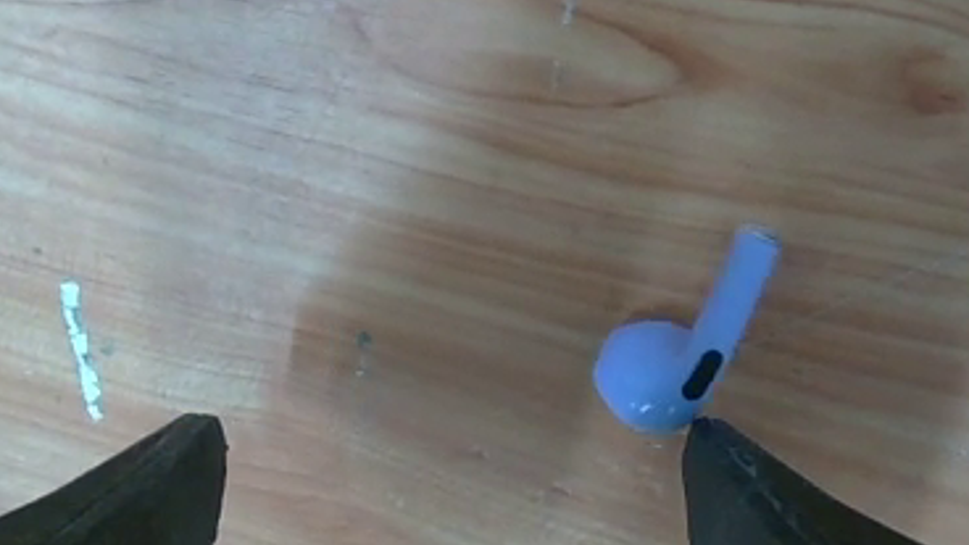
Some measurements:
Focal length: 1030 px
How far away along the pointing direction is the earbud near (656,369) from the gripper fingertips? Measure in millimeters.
about 6 mm

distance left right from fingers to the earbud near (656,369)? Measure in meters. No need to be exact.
right 0.03 m

